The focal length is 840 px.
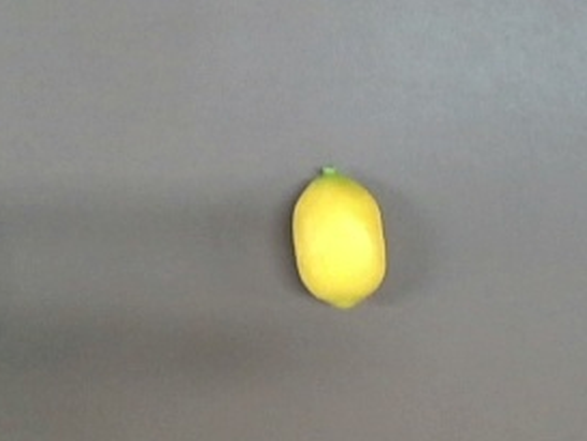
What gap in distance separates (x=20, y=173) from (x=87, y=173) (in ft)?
0.155

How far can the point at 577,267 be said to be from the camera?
0.572 m

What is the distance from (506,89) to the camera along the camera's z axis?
560mm

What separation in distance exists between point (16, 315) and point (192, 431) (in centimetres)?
15.2

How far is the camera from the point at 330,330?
59.2cm

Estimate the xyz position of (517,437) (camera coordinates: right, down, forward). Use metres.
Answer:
(0.163, 0.158, 0.592)

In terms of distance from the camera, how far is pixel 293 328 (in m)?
0.594

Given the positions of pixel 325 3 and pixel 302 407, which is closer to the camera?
pixel 325 3

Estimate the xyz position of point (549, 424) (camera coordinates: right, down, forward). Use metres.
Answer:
(0.185, 0.148, 0.589)

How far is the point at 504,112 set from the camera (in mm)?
562

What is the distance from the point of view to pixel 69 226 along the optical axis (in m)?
0.596

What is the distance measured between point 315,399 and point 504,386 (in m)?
0.136

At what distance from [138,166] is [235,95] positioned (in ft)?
0.275

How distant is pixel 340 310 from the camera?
58.9cm

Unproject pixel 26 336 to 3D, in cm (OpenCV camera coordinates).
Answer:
(-19.2, 8.4, 60.9)

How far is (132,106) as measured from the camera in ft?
1.907

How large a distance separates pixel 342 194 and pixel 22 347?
0.869 ft

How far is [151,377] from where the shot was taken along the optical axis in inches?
23.88

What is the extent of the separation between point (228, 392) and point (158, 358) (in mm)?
57
